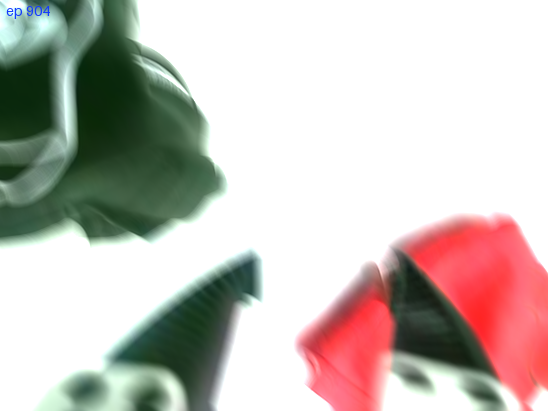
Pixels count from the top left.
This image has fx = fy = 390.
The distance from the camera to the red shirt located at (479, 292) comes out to 24 cm.
